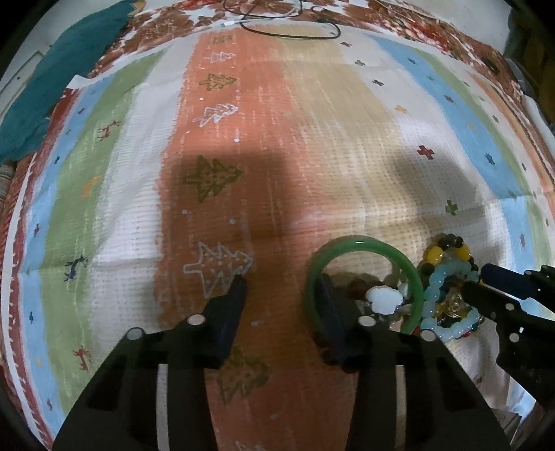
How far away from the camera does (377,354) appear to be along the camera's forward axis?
58mm

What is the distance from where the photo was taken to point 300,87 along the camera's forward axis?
183 millimetres

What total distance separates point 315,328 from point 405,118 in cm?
21.4

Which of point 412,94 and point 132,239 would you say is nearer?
point 132,239

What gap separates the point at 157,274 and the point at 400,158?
207mm

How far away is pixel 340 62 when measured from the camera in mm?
208

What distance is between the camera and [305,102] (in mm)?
175

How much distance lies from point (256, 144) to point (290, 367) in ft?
0.512

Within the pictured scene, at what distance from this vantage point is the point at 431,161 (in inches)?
6.13

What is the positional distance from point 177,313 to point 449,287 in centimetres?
18.9

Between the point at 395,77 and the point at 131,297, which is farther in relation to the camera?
the point at 395,77

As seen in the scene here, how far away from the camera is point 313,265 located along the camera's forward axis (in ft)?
0.414

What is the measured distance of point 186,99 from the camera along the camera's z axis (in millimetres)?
176

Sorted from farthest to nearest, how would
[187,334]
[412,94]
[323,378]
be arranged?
[412,94], [323,378], [187,334]

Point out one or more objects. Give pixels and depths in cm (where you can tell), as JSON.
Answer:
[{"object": "striped patterned cloth", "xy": [312, 138], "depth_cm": 15.9}, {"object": "black cable", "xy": [292, 36]}, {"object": "bangle", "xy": [364, 277]}]

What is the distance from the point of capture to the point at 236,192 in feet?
0.463

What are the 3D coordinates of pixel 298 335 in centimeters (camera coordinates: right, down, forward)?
(1.0, 6.1, 11.2)

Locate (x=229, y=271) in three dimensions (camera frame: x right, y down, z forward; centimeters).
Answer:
(-3.1, 2.5, 12.3)
